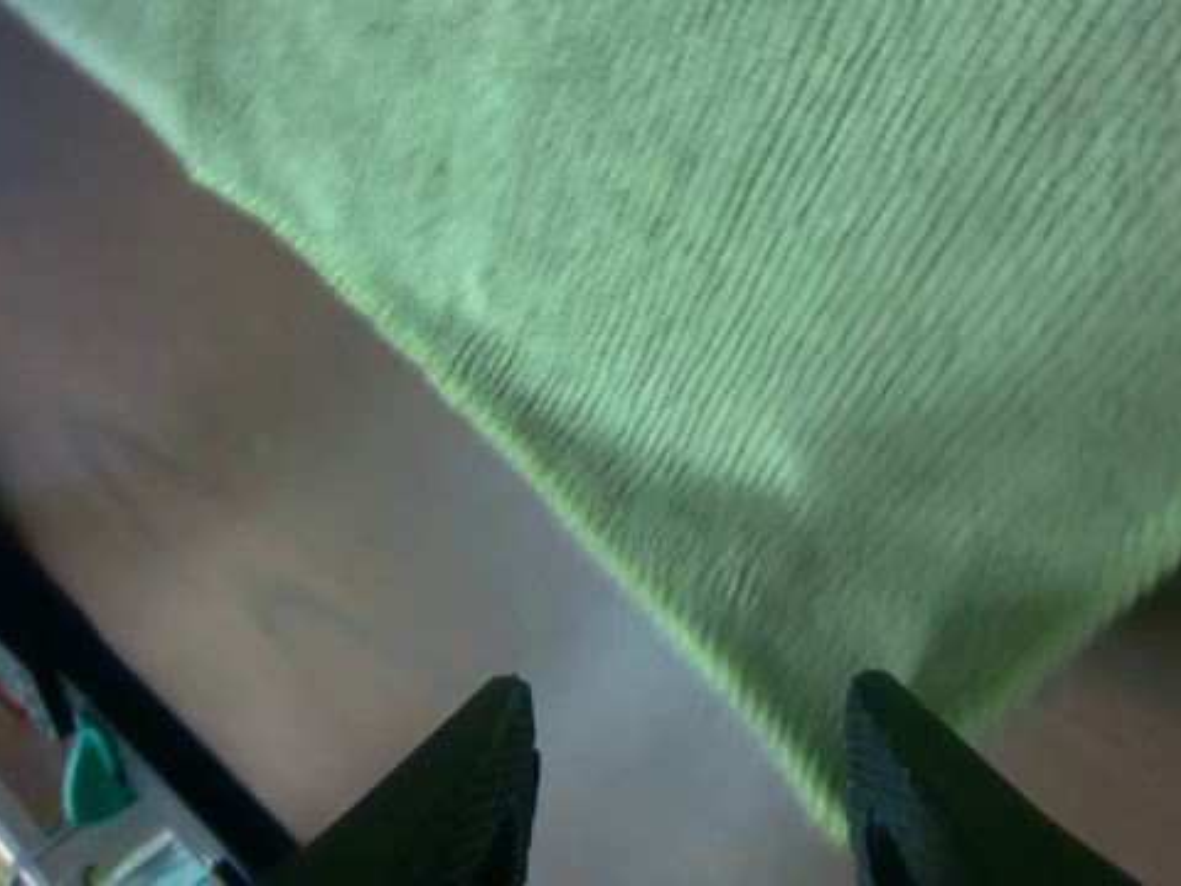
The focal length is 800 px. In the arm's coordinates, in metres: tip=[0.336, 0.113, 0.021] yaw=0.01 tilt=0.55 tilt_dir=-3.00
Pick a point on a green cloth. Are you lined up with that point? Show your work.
Green cloth: pixel (904, 294)
Spot straight below the gripper: (776, 607)
Offset right in the picture ≈ 0.011 m
Offset up in the picture ≈ 0.048 m
Picture right, in the arm's axes = (cos(yaw), sin(yaw)) = (cos(0.01), sin(0.01)) = (1.000, 0.010)
Picture up, in the arm's axes = (-sin(yaw), cos(yaw)) = (-0.010, 1.000)
Move = offset right * picture right + offset up * picture up = 0.011 * (1.000, 0.010) + 0.048 * (-0.010, 1.000) = (0.011, 0.048) m
Goal = tip + move = (0.336, 0.113) + (0.011, 0.048) = (0.347, 0.161) m
Distance to move = sqrt(0.011^2 + 0.048^2) = 0.049 m
Lined up (within 0.02 m)? 0.049 >= 0.02, so no
